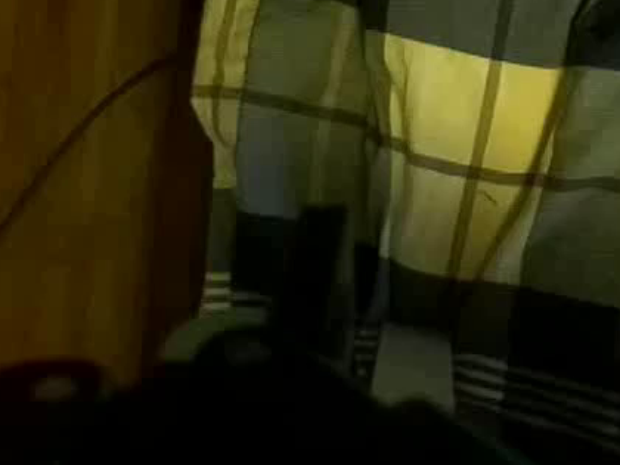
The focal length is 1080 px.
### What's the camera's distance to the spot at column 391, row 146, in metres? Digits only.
0.69

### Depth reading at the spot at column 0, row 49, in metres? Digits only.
1.22

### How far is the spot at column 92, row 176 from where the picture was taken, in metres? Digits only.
1.24

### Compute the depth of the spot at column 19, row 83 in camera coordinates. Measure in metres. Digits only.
1.23

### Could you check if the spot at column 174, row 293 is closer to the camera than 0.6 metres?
No

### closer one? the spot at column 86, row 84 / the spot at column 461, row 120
spot at column 461, row 120

